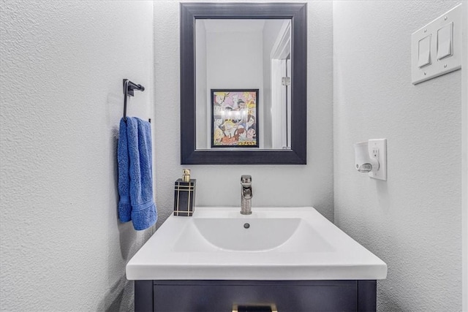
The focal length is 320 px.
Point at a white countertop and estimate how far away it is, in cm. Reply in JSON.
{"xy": [265, 264], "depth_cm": 70.3}
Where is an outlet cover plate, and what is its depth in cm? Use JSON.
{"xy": [381, 158], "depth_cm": 82.5}
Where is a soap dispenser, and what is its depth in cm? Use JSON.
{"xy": [184, 195], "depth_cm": 107.1}
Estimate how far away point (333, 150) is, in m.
1.173
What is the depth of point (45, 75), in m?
0.576
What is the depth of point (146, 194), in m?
0.857
